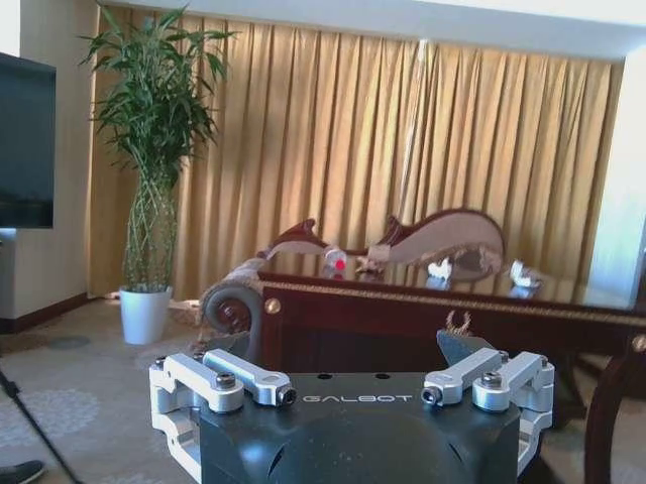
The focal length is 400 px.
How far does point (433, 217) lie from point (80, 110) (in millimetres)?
2709

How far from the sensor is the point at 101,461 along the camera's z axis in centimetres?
146.4

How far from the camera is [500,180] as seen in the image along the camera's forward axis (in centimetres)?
326.6

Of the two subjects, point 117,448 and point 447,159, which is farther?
point 447,159

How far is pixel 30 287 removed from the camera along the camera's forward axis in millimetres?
2627

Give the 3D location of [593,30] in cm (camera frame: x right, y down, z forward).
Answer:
(169.8, -137.5, 249.7)

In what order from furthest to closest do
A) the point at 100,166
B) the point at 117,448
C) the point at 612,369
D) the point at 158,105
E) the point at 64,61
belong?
the point at 100,166 → the point at 64,61 → the point at 158,105 → the point at 117,448 → the point at 612,369

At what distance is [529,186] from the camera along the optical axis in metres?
3.305

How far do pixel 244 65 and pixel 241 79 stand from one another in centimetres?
11.1

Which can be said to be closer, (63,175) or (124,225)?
(63,175)

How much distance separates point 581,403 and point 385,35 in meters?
2.775

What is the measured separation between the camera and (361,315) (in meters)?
1.149

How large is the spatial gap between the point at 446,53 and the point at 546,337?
8.904ft

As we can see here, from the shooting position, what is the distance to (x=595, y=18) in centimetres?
234.2

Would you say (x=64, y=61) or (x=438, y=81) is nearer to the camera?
(x=64, y=61)

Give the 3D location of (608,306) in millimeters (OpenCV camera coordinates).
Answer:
(829, 172, 1153)

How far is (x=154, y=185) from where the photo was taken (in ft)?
8.216

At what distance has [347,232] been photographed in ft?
10.774

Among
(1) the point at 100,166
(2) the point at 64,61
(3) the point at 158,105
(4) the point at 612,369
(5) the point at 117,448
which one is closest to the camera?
(4) the point at 612,369

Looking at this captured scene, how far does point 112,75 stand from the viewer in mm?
3022

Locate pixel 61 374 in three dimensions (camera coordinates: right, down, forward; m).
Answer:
(-1.378, 0.665, 2.058)

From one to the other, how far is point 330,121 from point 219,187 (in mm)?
1038

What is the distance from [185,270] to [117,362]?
1.134 m
